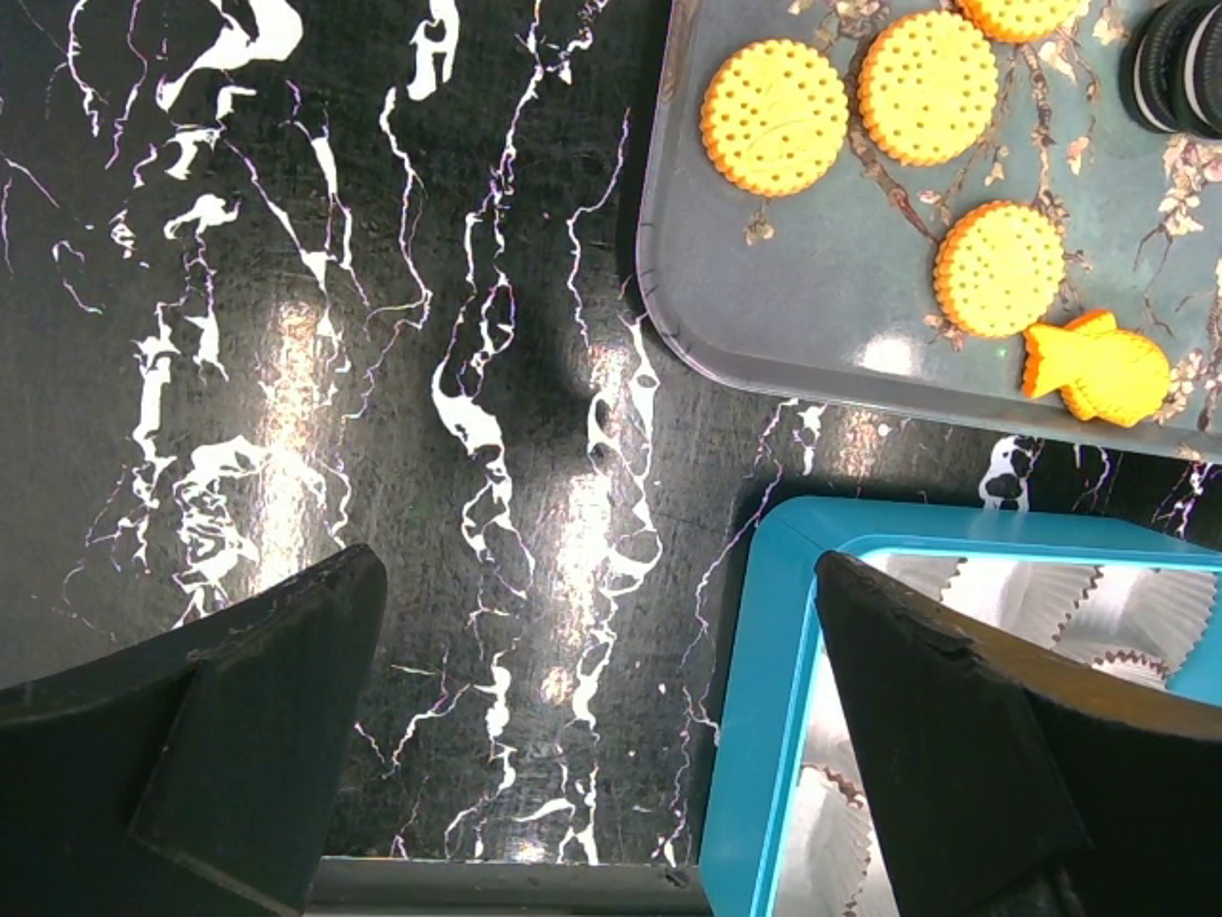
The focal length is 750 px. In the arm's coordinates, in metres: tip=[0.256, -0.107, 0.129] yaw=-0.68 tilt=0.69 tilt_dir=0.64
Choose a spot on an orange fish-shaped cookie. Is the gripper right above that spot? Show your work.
Orange fish-shaped cookie: at (1110, 371)
Going straight down, the gripper lands at: (541, 453)
Gap right in the image ≈ 0.212 m
Gap up in the image ≈ 0.031 m
Image right, in the arm's axes = (cos(yaw), sin(yaw)) = (cos(-0.68), sin(-0.68)) = (0.778, -0.629)
Image up, in the arm's axes = (-sin(yaw), cos(yaw)) = (0.629, 0.778)
Move = gap right × image right + gap up × image up = 0.212 × (0.778, -0.629) + 0.031 × (0.629, 0.778) = (0.184, -0.109) m
Goal = tip + move = (0.256, -0.107) + (0.184, -0.109) = (0.440, -0.216) m
Distance to move = √(0.184² + (-0.109)²) = 0.214 m
Lined up (within 0.02 m)? 0.214 ≥ 0.02, so no
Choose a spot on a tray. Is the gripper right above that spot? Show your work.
Tray: at (799, 295)
Going straight down, the gripper lands at: (541, 453)
Gap right in the image ≈ 0.091 m
Gap up in the image ≈ 0.057 m
Image right, in the arm's axes = (cos(yaw), sin(yaw)) = (cos(-0.68), sin(-0.68)) = (0.778, -0.629)
Image up, in the arm's axes = (-sin(yaw), cos(yaw)) = (0.629, 0.778)
Move = gap right × image right + gap up × image up = 0.091 × (0.778, -0.629) + 0.057 × (0.629, 0.778) = (0.107, -0.013) m
Goal = tip + move = (0.256, -0.107) + (0.107, -0.013) = (0.363, -0.120) m
Distance to move = √(0.107² + (-0.013)²) = 0.108 m
Lined up (within 0.02 m)? 0.108 ≥ 0.02, so no
